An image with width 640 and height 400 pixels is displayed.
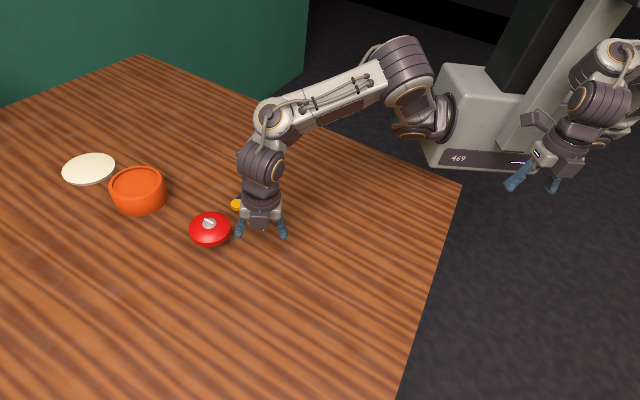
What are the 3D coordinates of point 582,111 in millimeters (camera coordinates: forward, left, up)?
(504, -400, 135)

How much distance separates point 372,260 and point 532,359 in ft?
3.88

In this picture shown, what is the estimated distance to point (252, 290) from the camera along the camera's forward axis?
2.115 ft

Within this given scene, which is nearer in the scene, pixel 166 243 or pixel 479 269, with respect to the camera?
pixel 166 243

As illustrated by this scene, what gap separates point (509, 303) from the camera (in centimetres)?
158.6

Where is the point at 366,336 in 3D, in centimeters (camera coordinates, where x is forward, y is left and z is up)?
(61.1, -8.6, -25.2)

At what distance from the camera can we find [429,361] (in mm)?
1353

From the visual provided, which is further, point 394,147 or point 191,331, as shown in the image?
point 394,147

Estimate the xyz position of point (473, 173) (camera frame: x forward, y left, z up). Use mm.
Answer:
(2238, -1039, 179)

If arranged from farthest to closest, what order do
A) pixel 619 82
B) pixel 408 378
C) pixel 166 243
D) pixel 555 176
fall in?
pixel 408 378
pixel 166 243
pixel 555 176
pixel 619 82

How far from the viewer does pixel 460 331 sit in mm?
1458

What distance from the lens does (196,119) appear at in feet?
3.26

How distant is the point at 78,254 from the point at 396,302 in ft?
2.09

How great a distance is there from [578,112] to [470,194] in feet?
5.50

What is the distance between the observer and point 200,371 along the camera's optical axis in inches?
21.19

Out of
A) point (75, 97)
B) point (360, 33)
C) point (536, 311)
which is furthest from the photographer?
point (360, 33)

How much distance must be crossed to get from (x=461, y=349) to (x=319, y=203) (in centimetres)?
104.5

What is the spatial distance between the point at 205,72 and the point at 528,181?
2.18 metres

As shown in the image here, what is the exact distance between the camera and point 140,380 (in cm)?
51.9

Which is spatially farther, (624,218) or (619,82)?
(624,218)

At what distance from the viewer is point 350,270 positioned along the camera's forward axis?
703mm

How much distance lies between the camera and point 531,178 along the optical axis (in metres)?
2.28

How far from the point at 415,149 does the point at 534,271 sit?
3.454 feet
